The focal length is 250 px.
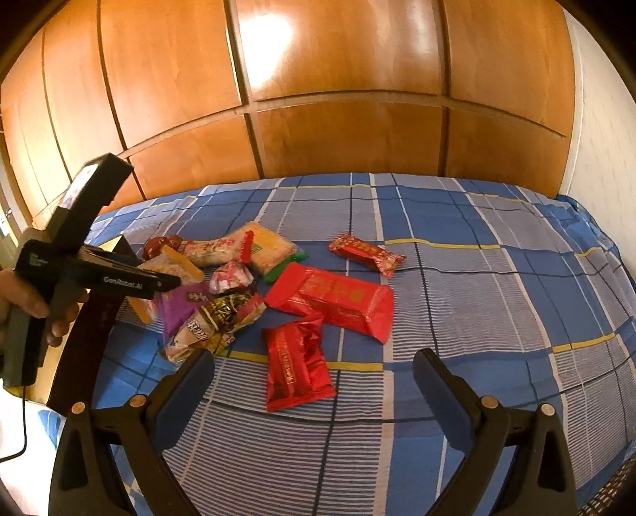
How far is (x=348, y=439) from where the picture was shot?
135mm

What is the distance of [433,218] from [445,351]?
8.09 inches

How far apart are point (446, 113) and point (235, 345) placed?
1.697 feet

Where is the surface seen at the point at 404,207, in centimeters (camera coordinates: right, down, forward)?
(13.3, -10.2, 33.0)

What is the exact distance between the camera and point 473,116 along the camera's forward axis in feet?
1.072

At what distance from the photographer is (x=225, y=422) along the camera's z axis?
0.149m

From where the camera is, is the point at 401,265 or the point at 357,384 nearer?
the point at 357,384

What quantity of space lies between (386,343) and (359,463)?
0.322ft

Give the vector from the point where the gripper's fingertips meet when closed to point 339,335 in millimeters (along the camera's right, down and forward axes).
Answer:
(21, 12, 70)

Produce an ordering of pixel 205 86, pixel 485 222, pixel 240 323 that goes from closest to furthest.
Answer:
pixel 240 323 < pixel 485 222 < pixel 205 86

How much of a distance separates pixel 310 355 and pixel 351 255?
126mm

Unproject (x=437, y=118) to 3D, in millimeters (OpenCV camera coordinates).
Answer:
(239, -306, 353)

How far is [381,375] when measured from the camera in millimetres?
168

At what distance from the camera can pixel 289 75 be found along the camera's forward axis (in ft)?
1.103

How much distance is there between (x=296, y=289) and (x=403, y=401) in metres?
0.135

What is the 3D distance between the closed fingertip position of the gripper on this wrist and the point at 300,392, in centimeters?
5.1

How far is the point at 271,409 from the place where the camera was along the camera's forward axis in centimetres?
15.5

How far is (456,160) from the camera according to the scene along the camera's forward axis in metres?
0.402

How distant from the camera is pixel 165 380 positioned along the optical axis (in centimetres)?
7.3

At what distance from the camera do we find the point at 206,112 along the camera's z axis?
394mm

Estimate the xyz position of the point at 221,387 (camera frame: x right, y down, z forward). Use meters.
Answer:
(-0.073, 0.088, 0.171)

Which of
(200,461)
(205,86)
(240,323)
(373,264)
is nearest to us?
(200,461)

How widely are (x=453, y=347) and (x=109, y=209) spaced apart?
95.4 cm

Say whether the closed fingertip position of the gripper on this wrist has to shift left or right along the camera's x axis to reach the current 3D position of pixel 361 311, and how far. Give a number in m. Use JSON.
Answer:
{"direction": "right", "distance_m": 0.039}

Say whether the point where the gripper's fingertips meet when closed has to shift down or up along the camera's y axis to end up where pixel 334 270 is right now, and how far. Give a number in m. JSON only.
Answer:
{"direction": "up", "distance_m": 0.044}

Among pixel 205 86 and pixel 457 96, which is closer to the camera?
pixel 457 96

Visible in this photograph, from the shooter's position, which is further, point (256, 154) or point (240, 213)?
point (256, 154)
